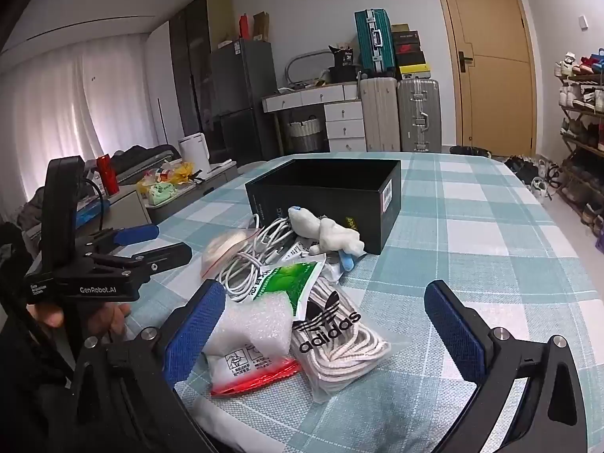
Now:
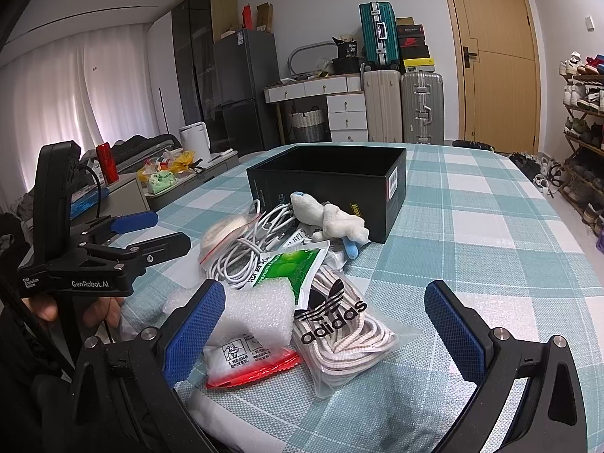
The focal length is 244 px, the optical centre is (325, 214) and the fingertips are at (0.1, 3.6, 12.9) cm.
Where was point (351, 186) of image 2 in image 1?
[346, 200]
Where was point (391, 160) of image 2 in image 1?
[385, 174]
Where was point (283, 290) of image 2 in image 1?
[281, 303]
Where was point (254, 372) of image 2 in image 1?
[255, 379]
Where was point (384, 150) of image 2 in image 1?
[379, 162]
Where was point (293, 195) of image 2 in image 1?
[291, 210]
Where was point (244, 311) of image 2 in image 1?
[245, 323]
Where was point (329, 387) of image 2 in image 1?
[325, 393]
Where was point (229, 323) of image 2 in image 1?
[231, 334]
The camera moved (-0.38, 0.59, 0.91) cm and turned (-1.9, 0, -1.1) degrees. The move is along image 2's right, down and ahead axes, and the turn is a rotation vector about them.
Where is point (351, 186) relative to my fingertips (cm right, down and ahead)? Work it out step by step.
In image 1: (346, 200)
Lens distortion: small
Without the rotation = (346, 200) rotated by (1.9, 0, 1.1) degrees = (346, 192)
Disparity in y = 192 - 186 = 6 px, too small to triangulate
Depth ≈ 23.3 cm
Right of the camera = (x - centre x) × depth / focal length = (351 - 325) × 23.3 / 244 = 2.5 cm
Down from the camera = (y - centre y) × depth / focal length = (186 - 214) × 23.3 / 244 = -2.7 cm
Offset = (right, down, depth) - fingertips = (2.5, -2.7, 23.3) - (0.1, 3.6, 12.9) = (2.4, -6.3, 10.4) cm
If I closed now, would that point be between the fingertips? no
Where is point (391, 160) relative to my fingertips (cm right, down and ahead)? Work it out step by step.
In image 1: (385, 174)
Lens distortion: small
Without the rotation = (385, 174) rotated by (1.9, 0, 1.1) degrees = (386, 167)
Disparity in y = 167 - 160 = 7 px, too small to triangulate
Depth ≈ 31.5 cm
Right of the camera ≈ 9.0 cm
Down from the camera ≈ -7.3 cm
Offset = (right, down, depth) - fingertips = (9.0, -7.3, 31.5) - (0.1, 3.6, 12.9) = (8.9, -10.9, 18.6) cm
If I closed now, would that point be between the fingertips? no
